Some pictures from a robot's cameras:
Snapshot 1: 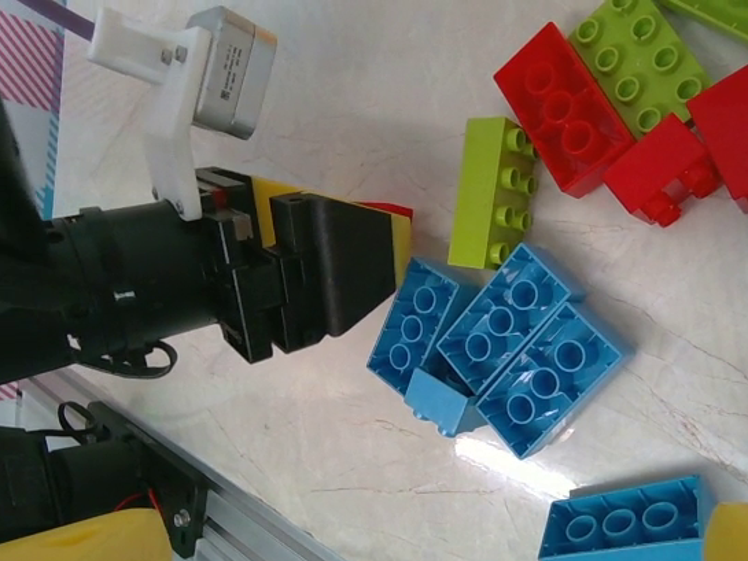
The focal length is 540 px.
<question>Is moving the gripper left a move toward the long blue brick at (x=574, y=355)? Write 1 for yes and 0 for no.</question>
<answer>0</answer>
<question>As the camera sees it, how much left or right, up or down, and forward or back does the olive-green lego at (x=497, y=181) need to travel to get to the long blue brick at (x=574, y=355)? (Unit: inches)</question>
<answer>right: 1.2 in, down: 2.9 in, back: 0.2 in</answer>
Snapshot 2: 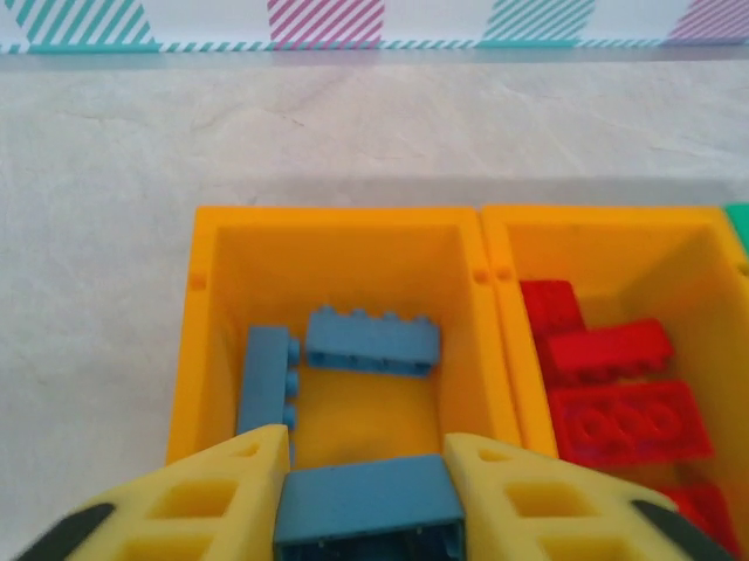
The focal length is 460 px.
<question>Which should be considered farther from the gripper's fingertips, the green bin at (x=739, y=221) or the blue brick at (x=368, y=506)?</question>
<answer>the green bin</answer>
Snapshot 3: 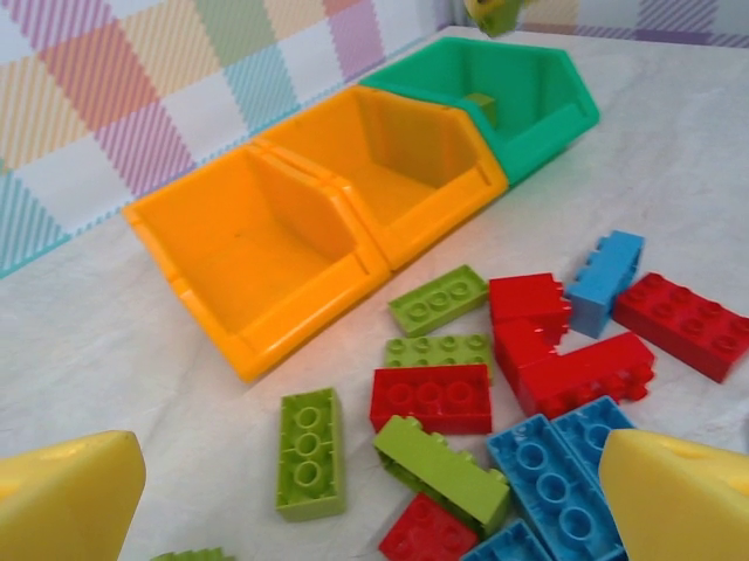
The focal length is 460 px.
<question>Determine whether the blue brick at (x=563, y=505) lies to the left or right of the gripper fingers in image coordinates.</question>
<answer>right</answer>
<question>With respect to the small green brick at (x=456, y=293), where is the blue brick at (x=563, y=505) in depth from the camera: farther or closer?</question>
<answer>closer</answer>
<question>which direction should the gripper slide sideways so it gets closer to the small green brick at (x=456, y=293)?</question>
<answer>right</answer>
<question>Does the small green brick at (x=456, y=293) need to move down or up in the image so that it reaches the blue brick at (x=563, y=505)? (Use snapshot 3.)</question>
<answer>down</answer>
